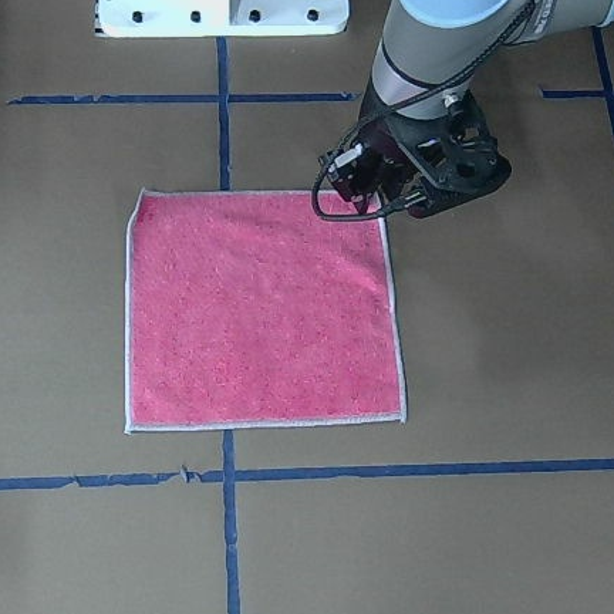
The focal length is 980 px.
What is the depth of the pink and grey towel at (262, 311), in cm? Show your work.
True span ≈ 24.9 cm
Edges: (125, 311), (398, 311)
Apparent span = 398 - 125 = 273 px
Depth = focal length × true span / apparent span = 980 × 24.9 / 273 = 89.4 cm
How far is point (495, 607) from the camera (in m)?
0.800
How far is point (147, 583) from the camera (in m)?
0.795
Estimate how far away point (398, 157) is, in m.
0.802
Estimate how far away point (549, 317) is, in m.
0.914
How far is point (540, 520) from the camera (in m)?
0.832
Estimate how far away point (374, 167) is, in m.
0.851
